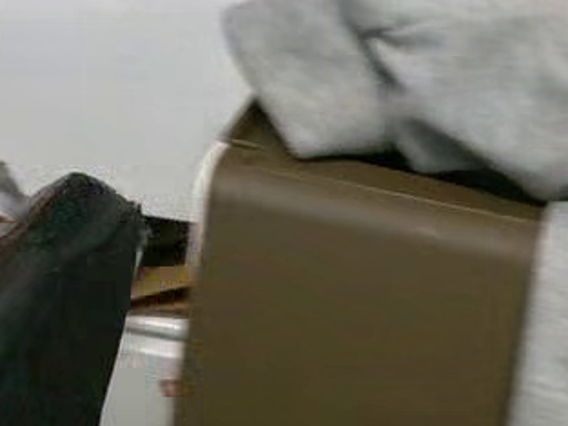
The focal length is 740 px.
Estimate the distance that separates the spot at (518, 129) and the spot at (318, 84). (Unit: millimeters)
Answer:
Approx. 68 millimeters.
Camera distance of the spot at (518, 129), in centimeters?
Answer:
Approx. 22.2 centimeters.
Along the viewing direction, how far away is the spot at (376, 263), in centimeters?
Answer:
Approx. 23.7 centimeters.
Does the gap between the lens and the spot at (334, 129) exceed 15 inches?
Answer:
Nope.
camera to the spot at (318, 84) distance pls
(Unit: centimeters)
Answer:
Approx. 25.1 centimeters.
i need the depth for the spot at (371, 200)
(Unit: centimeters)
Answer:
Approx. 23.4 centimeters.
